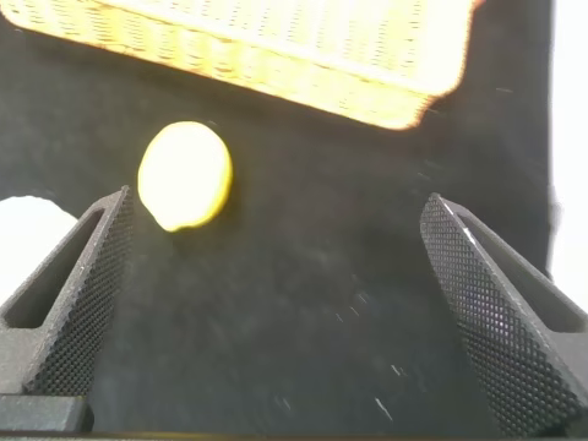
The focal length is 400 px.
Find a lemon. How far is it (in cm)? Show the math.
Position in the image: (184, 178)
Opposite edges: (149, 211), (220, 140)
Size in the image = √((220 - 149)² + (211 - 140)²) = 100 px
True size ≈ 7.6 cm
Depth = focal length × true size / size in the image = 400 × 7.6 / 100 = 30.4 cm
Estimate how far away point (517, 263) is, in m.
0.094
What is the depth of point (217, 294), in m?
0.315
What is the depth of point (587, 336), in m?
0.077
